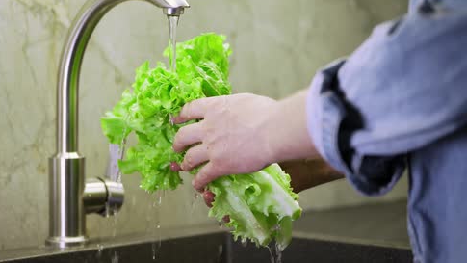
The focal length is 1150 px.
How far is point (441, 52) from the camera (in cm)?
104.5
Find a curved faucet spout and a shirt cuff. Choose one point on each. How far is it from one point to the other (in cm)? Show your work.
Curved faucet spout: at (84, 36), depth ≈ 149.4 cm
Shirt cuff: at (339, 134), depth ≈ 110.0 cm
Gap in the image plane ≈ 30.2 cm
Depth gap = 149.4 − 110.0 = 39.4 cm
Straight-line distance = √(gap in the image plane² + depth gap²) = √(30.2² + 39.4²) = 49.6 cm
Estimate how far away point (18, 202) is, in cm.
160.0
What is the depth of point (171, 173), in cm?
137.2
